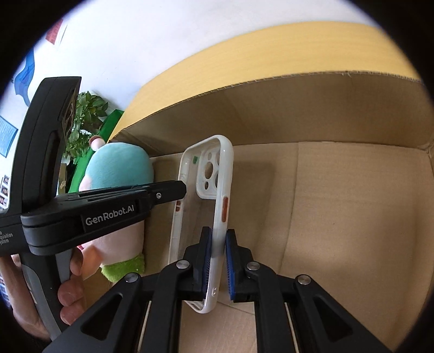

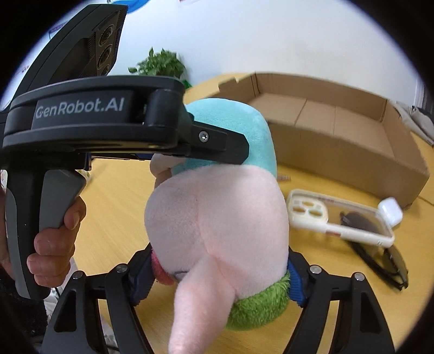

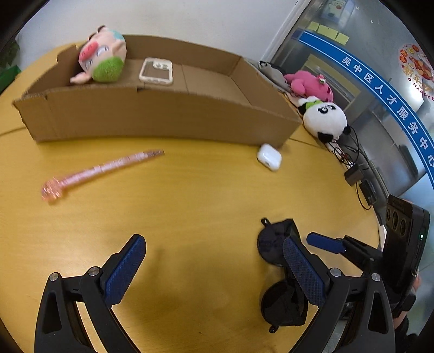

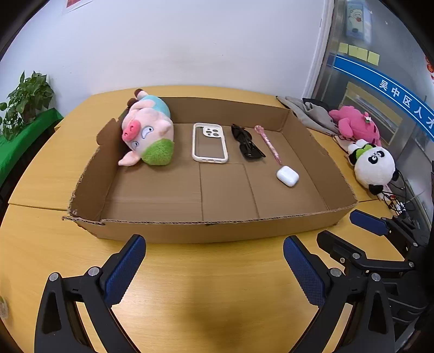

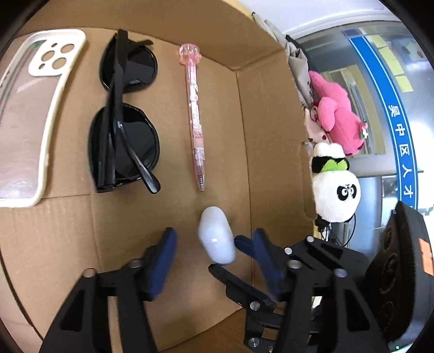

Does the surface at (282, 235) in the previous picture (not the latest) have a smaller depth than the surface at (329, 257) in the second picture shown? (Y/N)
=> N
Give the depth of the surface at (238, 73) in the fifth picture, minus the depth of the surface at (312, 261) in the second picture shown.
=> 4.7 centimetres
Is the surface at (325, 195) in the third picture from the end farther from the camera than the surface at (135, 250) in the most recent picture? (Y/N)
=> Y
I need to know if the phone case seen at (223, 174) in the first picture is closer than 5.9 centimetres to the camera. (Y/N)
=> N
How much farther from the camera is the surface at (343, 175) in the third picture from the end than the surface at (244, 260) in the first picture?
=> 38.8 centimetres
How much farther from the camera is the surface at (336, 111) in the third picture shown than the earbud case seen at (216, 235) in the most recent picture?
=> 28.9 centimetres
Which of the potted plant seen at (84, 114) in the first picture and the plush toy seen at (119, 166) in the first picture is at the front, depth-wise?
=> The plush toy
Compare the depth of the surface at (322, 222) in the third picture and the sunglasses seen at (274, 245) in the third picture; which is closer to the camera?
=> The sunglasses seen at (274, 245) in the third picture
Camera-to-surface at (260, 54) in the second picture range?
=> 81.4 centimetres
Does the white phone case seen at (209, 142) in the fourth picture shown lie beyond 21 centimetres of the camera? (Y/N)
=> Y
